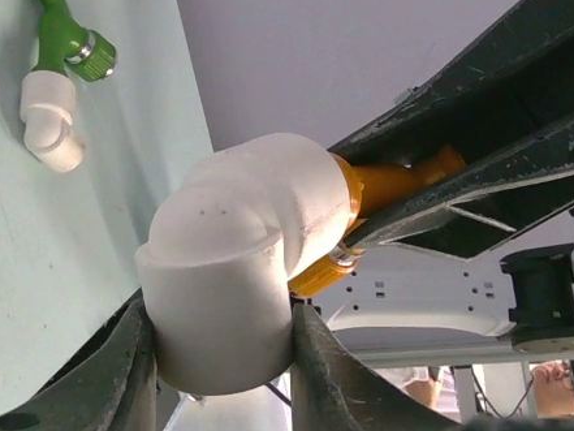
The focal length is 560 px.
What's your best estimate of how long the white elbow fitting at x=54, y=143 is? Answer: 7.1 centimeters
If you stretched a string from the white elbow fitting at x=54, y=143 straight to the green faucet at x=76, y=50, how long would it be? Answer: 9.4 centimeters
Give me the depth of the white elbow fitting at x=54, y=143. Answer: 39.5 centimeters
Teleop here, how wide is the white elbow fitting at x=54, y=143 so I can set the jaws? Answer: 3.1 centimeters
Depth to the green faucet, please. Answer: 44.1 centimeters
